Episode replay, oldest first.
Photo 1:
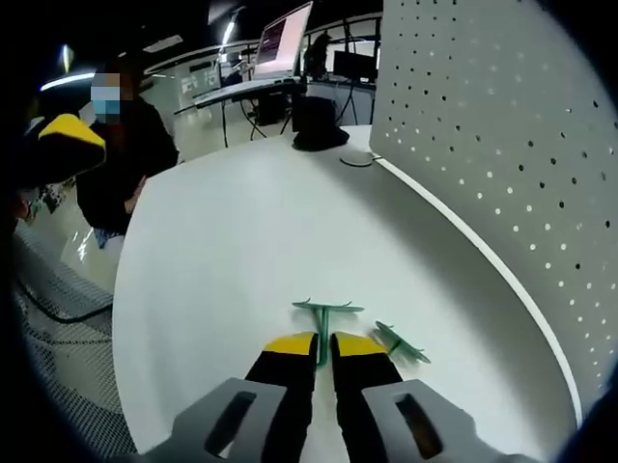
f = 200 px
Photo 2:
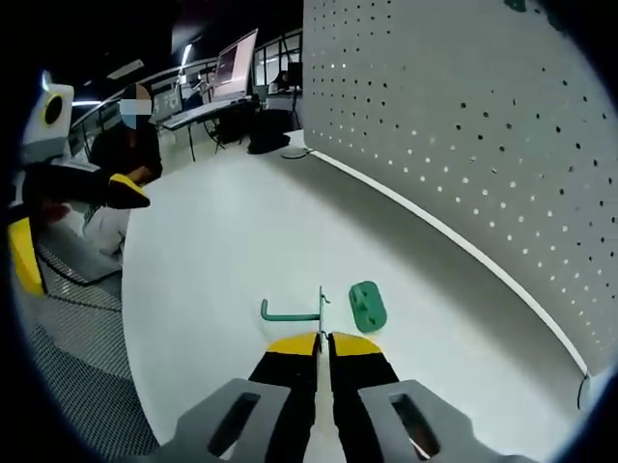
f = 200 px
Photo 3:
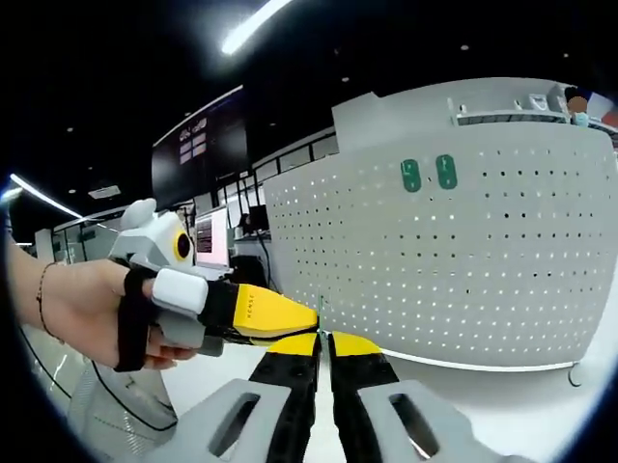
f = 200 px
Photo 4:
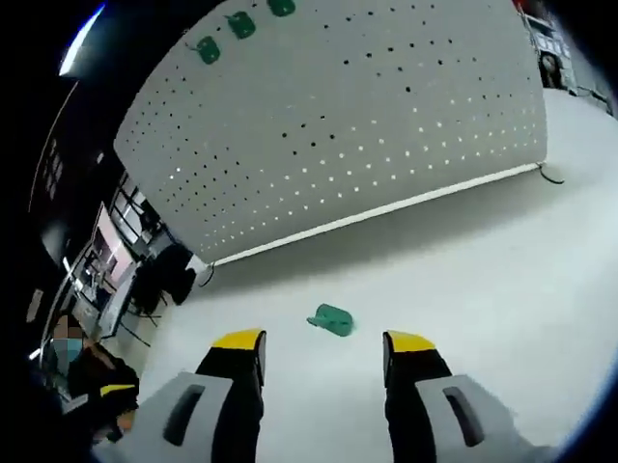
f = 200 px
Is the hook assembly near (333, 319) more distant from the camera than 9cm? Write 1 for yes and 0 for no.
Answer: 1
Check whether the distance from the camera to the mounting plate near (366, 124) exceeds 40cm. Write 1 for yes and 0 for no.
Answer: 0
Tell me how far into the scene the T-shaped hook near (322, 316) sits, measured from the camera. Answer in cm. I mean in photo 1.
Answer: Roughly 12.9cm from the viewpoint.
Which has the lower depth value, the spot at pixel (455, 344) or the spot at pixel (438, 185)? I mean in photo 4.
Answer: It looks like the spot at pixel (455, 344) is nearer.
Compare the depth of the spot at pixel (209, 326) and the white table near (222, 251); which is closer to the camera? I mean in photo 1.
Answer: The spot at pixel (209, 326) is closer.
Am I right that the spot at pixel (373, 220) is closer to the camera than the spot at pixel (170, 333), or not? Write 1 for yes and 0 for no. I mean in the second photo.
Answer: 0
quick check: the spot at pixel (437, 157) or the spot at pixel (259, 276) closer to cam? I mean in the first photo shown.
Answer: The spot at pixel (259, 276) is the nearer one.
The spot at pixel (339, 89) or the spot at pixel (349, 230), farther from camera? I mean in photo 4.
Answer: The spot at pixel (349, 230) sits farther back.
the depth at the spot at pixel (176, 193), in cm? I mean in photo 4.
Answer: 28.7cm or so.
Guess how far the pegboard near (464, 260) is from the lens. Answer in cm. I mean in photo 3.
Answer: About 22.3cm.
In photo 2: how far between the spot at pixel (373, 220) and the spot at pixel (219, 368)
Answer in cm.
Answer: Somewhere around 22.2cm.
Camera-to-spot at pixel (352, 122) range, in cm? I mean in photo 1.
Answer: 204.3cm, roughly.
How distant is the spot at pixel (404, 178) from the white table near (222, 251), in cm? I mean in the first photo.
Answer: Somewhere around 24.3cm.
